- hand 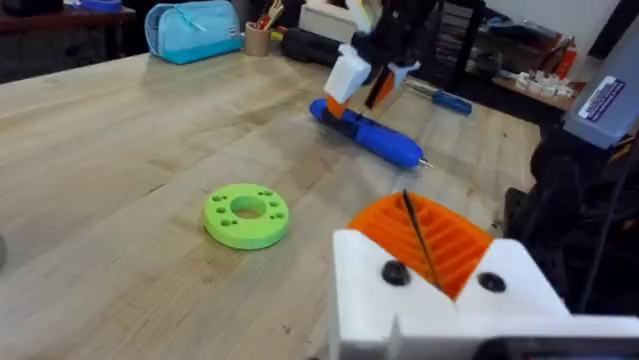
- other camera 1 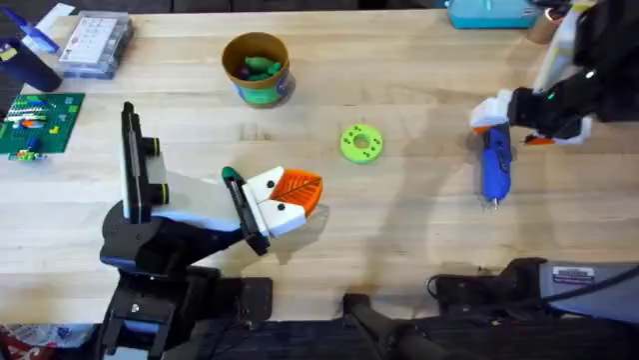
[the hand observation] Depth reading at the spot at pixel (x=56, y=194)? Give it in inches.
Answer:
14.0 inches.
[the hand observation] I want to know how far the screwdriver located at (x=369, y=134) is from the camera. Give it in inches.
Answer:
21.1 inches.
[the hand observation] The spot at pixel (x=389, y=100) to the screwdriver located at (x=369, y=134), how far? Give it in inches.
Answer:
9.7 inches.
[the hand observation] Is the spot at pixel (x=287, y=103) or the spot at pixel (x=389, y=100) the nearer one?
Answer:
The spot at pixel (x=287, y=103).
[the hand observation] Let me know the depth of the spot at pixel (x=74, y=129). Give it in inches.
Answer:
17.5 inches.
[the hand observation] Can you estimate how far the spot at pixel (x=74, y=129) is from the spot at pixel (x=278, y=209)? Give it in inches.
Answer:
11.1 inches.
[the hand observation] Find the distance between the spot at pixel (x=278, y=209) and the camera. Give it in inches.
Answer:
15.0 inches.
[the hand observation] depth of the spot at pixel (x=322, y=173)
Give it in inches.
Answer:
18.9 inches.
